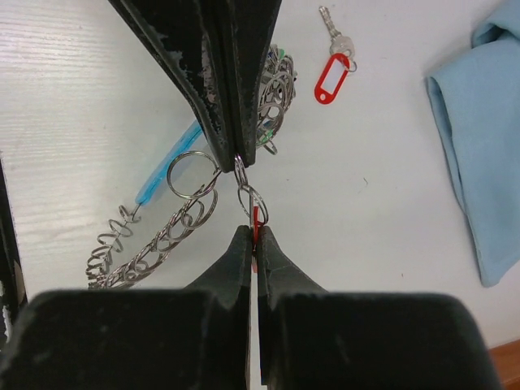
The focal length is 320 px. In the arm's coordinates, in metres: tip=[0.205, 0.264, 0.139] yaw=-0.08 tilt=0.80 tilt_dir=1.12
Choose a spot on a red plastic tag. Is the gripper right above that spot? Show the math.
Red plastic tag: pixel (332, 79)
Spot straight below the gripper: (202, 193)
Gap right in the image ~ 0.121 m
Gap up in the image ~ 0.101 m
Image right, in the arm's axes = (cos(yaw), sin(yaw)) = (cos(-0.08), sin(-0.08)) = (0.997, -0.080)
Image up, in the arm's axes = (-sin(yaw), cos(yaw)) = (0.080, 0.997)
Move = gap right * image right + gap up * image up = 0.121 * (0.997, -0.080) + 0.101 * (0.080, 0.997) = (0.129, 0.091) m
Target = tip + move = (0.205, 0.264) + (0.129, 0.091) = (0.334, 0.355) m
Length of the move = sqrt(0.129**2 + 0.091**2) = 0.158 m
Lined up (within 0.02 m)? 0.158 >= 0.02, so no
